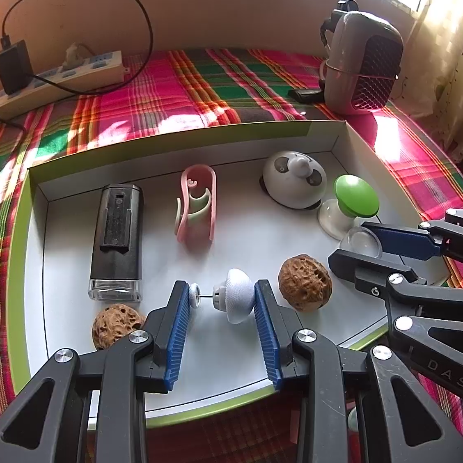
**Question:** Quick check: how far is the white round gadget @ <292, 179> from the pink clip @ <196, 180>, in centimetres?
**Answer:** 6.2 centimetres

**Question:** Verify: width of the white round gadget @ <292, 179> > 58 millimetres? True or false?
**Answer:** false

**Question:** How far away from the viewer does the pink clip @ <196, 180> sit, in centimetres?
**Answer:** 15.2 centimetres

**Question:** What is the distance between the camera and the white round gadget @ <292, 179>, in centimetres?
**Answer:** 15.9 centimetres

